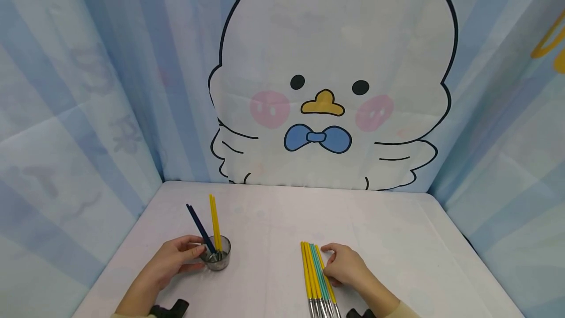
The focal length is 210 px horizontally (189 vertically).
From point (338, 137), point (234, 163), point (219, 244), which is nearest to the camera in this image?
point (219, 244)

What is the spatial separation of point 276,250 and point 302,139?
1.205ft

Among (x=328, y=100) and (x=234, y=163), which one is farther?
(x=234, y=163)

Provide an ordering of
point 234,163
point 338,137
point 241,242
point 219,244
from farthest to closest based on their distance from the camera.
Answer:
point 234,163 → point 338,137 → point 241,242 → point 219,244

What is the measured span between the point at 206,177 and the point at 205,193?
0.066m

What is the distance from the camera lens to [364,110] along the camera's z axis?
1.952 ft

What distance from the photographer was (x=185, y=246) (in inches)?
20.29

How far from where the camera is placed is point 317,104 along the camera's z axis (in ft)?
2.013

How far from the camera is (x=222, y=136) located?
675mm

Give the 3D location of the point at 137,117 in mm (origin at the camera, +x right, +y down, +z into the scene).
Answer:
(-432, -145, 646)

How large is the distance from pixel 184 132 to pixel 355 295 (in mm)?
629

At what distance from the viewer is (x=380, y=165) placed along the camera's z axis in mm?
728

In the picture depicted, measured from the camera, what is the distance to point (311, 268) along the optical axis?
0.550 meters

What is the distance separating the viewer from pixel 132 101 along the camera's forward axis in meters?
0.631

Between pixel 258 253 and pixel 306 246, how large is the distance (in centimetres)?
13.4

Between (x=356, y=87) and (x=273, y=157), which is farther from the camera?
(x=273, y=157)

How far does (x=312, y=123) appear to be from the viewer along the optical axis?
0.648 metres

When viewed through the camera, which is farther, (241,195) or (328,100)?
(241,195)

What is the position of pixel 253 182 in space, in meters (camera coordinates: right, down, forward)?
(-0.102, 0.089, 0.786)

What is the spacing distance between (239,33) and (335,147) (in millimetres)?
427

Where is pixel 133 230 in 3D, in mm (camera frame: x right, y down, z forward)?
(-410, 216, 597)

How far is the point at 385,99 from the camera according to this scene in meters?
0.587

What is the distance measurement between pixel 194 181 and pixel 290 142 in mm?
391
